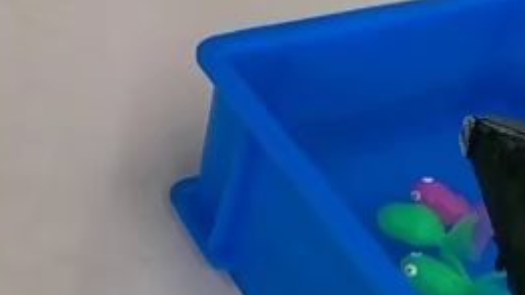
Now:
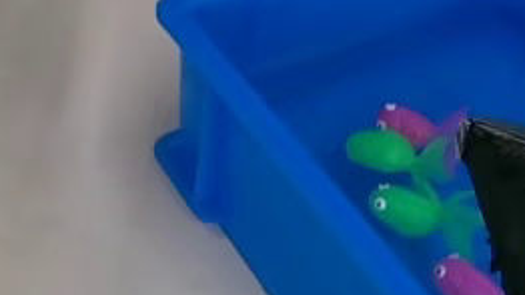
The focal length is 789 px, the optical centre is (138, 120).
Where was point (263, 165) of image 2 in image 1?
[290, 213]
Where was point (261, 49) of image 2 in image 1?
[289, 103]
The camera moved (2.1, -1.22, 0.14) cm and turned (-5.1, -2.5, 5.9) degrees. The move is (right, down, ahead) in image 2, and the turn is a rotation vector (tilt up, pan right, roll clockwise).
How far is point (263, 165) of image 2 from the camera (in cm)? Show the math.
In image 1: (290, 213)
Lens distortion: small
Without the rotation = (290, 213) rotated by (5.1, 2.5, -5.9) degrees = (330, 125)
Parallax in x = 330 − 263 = 67 px
Pixels from centre = 330 − 138 = 192 px
Depth = (focal length × move right − pixels from centre × move ahead) / parallax = (789 × 2.1 − 192 × 0.14) / 67 = (1656.9 − 26.88) / 67 = 1630.02 / 67 = 24.3 cm
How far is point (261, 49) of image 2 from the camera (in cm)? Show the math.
In image 1: (289, 103)
Lens distortion: small
Without the rotation = (289, 103) rotated by (5.1, 2.5, -5.9) degrees = (320, 15)
Parallax in x = 320 − 261 = 59 px
Pixels from centre = 320 − 138 = 182 px
Depth = (focal length × move right − pixels from centre × move ahead) / parallax = (789 × 2.1 − 182 × 0.14) / 59 = (1656.9 − 25.48) / 59 = 1631.42 / 59 = 27.7 cm
